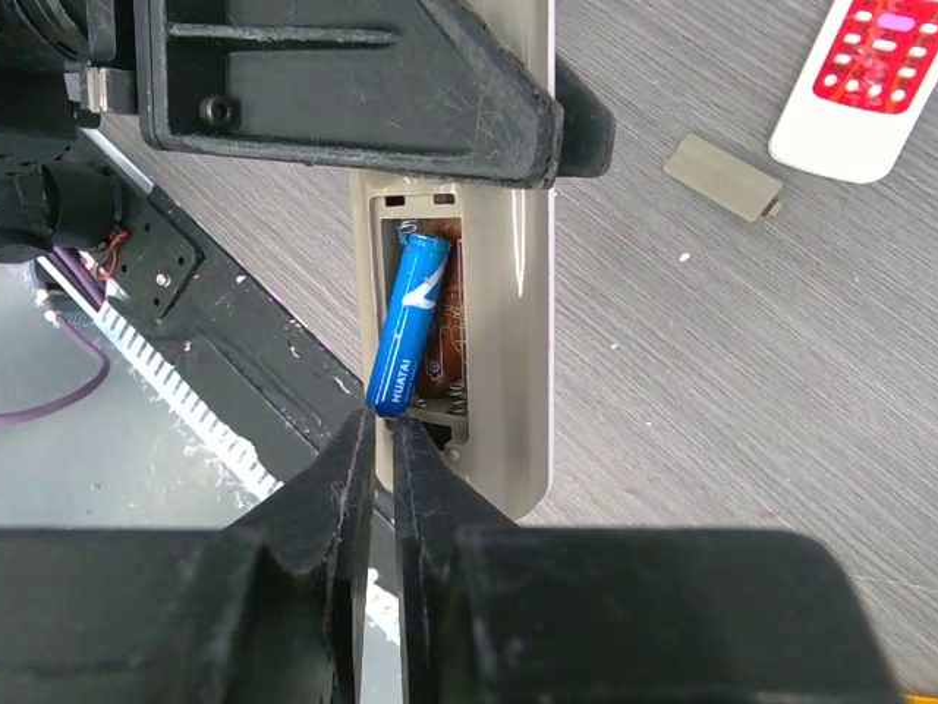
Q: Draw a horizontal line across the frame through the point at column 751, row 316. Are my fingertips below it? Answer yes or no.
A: yes
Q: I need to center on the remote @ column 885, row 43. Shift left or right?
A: right
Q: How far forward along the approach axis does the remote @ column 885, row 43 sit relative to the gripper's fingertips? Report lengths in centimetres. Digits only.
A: 21.4
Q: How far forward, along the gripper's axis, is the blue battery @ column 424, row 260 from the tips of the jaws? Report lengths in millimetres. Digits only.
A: 23
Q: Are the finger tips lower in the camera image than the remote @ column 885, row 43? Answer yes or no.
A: yes
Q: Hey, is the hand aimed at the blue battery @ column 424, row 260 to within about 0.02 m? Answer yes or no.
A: no
